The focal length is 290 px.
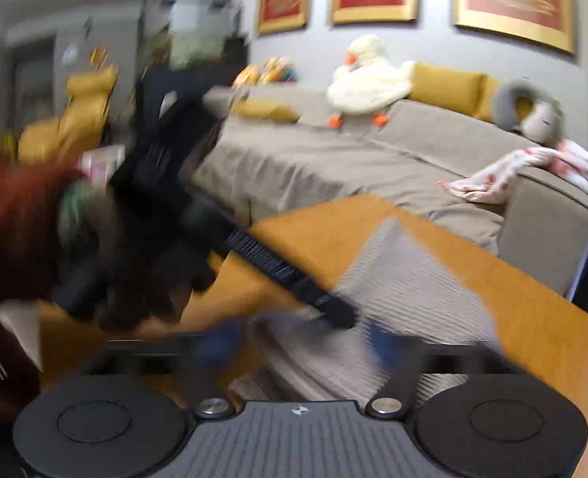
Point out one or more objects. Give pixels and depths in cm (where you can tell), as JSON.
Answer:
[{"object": "plush duck", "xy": [366, 82], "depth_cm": 142.5}, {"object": "striped garment", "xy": [406, 283]}, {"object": "table", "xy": [531, 299], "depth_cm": 31.1}]

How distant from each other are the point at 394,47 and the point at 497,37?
634 mm

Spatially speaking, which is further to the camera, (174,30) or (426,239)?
(174,30)

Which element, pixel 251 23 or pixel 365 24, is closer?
pixel 365 24

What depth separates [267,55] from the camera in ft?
7.128

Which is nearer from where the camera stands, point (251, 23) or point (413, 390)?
point (413, 390)

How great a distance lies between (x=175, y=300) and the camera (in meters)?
0.189

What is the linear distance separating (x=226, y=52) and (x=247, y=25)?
0.341 m

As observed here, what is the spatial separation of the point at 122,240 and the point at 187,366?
11.7 centimetres

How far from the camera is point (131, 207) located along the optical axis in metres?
0.161

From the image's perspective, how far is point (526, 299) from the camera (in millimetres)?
310

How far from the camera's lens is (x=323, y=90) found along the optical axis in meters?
1.670

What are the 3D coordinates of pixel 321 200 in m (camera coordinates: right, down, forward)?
(0.095, -0.134, 1.023)

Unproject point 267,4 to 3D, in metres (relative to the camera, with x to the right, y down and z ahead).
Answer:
(-0.248, -2.067, 1.963)

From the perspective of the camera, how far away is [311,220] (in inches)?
18.24

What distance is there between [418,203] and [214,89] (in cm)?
213.1

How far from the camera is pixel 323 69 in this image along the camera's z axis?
182.6cm

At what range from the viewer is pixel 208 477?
0.109ft
